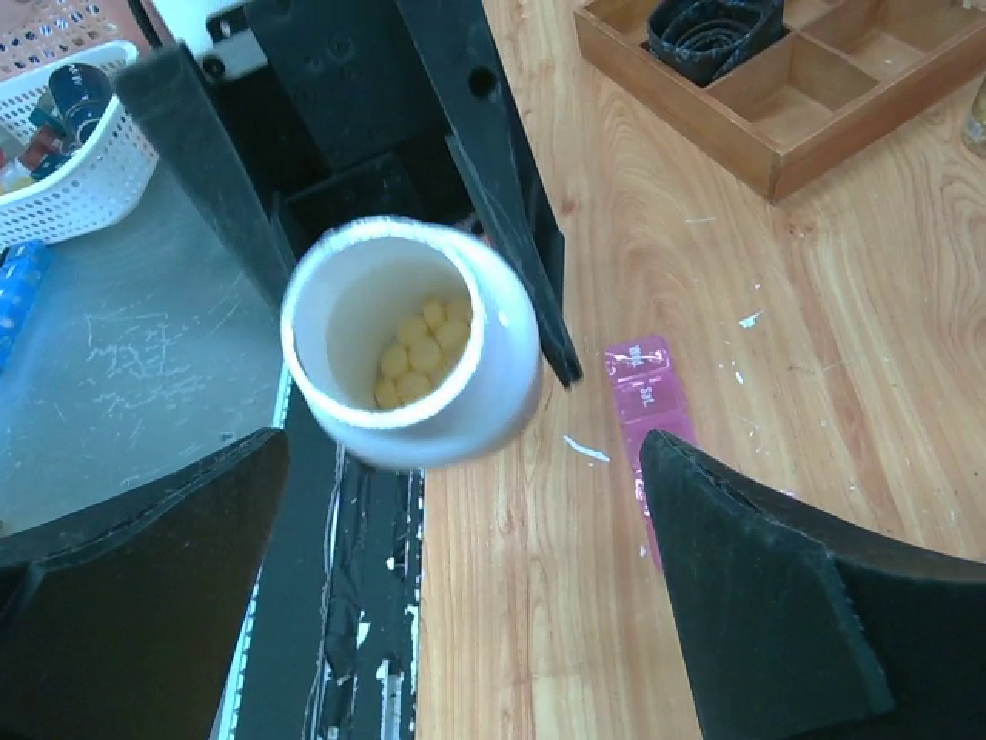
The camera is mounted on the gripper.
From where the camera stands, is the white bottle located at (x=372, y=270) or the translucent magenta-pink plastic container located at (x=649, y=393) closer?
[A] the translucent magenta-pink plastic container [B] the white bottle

B

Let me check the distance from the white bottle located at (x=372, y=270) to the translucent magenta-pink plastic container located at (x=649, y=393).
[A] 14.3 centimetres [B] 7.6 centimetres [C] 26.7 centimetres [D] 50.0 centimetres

C

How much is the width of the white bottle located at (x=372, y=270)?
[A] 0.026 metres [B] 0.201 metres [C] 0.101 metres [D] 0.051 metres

D

